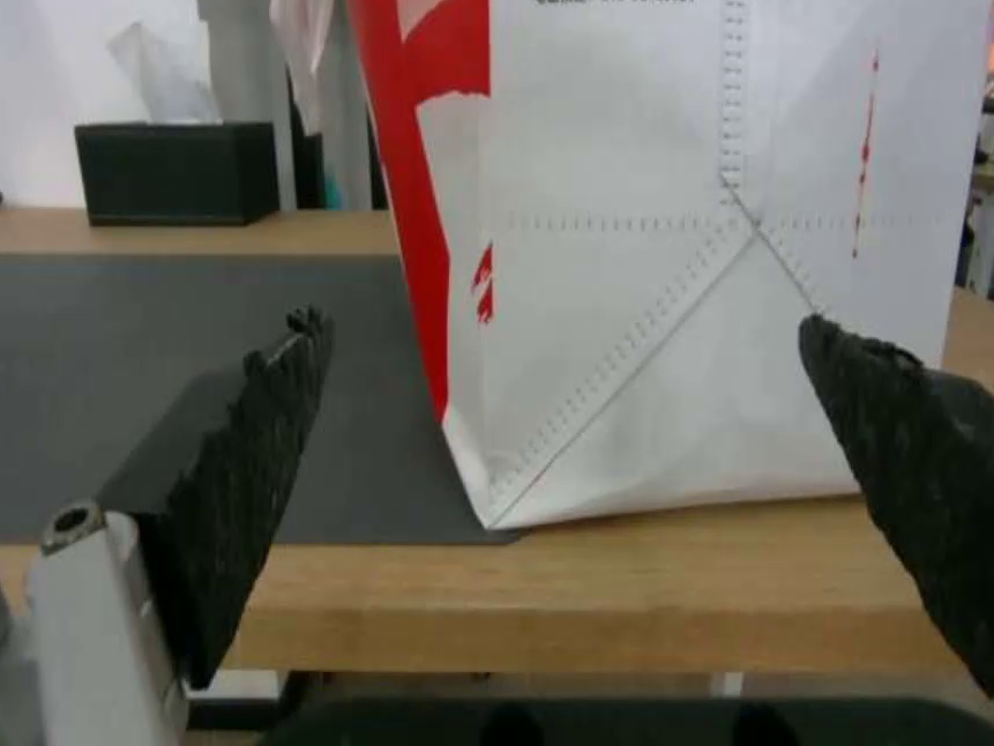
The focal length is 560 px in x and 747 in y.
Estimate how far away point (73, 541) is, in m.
0.068
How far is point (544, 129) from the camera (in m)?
0.193
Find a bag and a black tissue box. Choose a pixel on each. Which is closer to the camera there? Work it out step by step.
Bag: pixel (704, 215), depth ≈ 19.8 cm
Black tissue box: pixel (179, 171), depth ≈ 70.2 cm
Compare the depths: 19.8 < 70.2
Closer: bag
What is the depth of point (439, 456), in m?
0.269
